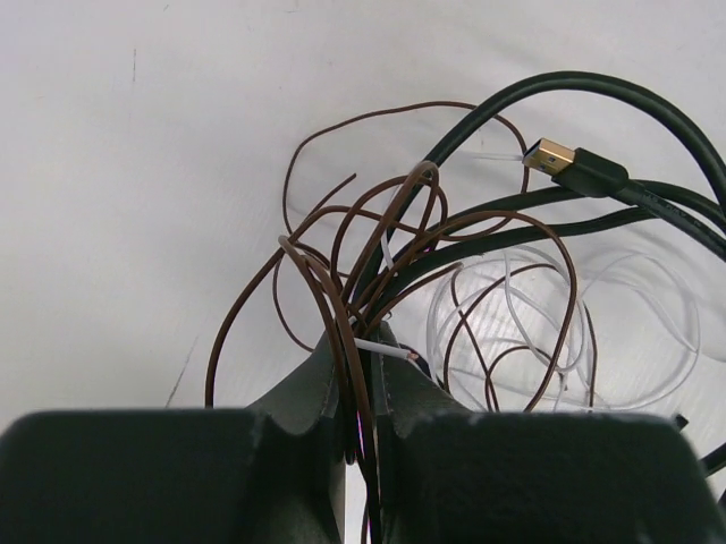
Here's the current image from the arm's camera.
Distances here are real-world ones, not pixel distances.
Distance (pixel 140,392, pixel 526,458) = 26.1 centimeters
Distance (pixel 386,175, pixel 45,144) = 18.9 centimeters
Distance (pixel 200,391, pixel 377,325) = 15.5 centimeters
pixel 386,175 z-depth = 23.7 centimeters
